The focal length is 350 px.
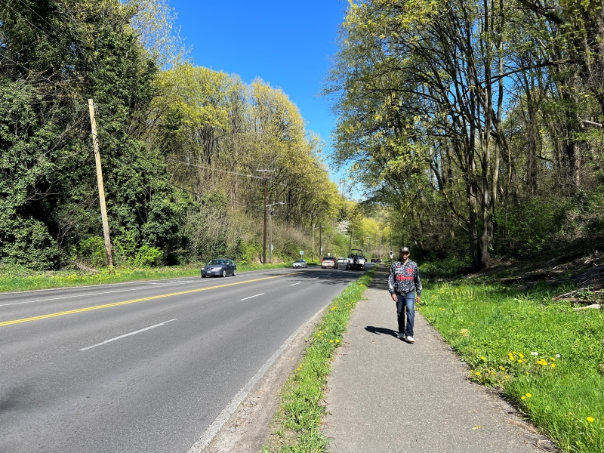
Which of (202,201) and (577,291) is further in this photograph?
(202,201)

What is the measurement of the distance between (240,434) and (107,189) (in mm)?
26987

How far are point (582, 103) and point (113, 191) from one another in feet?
92.2

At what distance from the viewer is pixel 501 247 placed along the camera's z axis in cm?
1961

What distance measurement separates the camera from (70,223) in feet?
72.5

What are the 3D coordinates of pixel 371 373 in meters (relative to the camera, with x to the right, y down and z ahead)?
(1.01, 2.15, 5.13)

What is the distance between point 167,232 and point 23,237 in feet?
34.3

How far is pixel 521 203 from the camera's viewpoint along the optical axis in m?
20.1

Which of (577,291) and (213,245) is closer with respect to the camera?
(577,291)

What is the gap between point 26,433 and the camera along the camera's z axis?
11.3ft

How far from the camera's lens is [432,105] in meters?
20.5

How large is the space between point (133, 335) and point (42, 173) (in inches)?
663

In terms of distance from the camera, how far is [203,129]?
4372 cm

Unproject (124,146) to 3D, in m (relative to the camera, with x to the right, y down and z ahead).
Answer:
(-13.36, -6.07, 26.41)

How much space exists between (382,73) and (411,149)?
12.1 ft

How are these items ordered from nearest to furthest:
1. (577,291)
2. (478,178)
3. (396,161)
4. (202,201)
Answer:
(577,291) < (396,161) < (478,178) < (202,201)

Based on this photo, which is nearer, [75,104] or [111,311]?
[111,311]

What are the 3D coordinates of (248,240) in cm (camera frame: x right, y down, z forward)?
(-710, 184, 4600)

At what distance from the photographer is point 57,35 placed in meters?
22.4

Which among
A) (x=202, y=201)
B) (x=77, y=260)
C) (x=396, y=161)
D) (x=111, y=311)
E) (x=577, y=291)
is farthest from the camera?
(x=202, y=201)

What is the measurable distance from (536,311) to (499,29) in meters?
11.9

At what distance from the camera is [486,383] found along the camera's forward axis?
15.0ft

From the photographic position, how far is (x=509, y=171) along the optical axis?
2034cm
